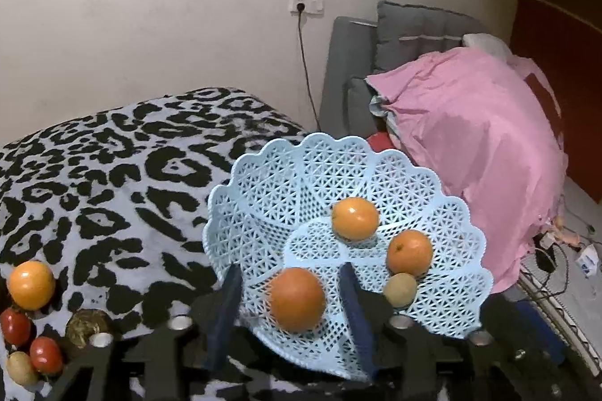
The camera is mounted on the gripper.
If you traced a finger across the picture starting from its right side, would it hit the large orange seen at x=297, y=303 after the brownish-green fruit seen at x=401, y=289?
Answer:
yes
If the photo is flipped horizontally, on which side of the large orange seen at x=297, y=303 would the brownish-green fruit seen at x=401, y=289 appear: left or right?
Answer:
left
